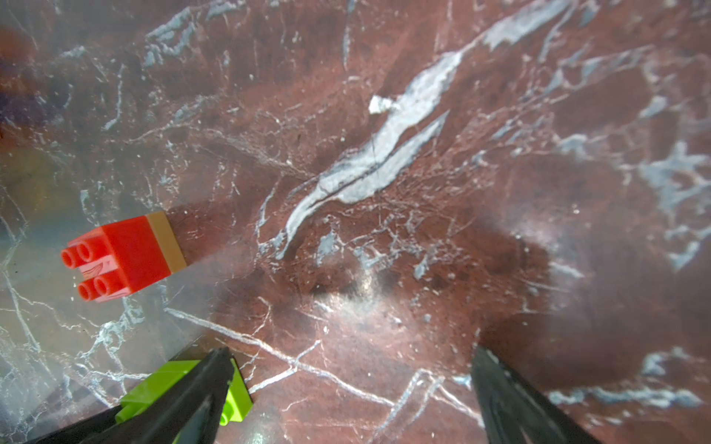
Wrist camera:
[INFO] camera-to-green lego near (240,396) distance: 14.7 centimeters
[INFO] measured depth of the spot at pixel (550,54): 7.1 centimeters
[INFO] d(the spot at pixel (331,97), the green lego near (240,396)): 16.1 centimeters
